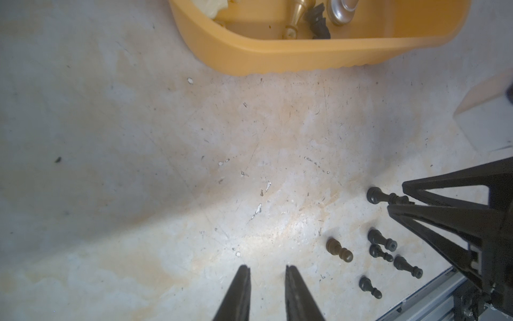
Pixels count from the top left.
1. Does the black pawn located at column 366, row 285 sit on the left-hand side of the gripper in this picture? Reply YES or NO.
NO.
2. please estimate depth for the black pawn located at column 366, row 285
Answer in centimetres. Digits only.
21.6
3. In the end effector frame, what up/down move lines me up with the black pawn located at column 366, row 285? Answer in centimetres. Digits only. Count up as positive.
-12.8
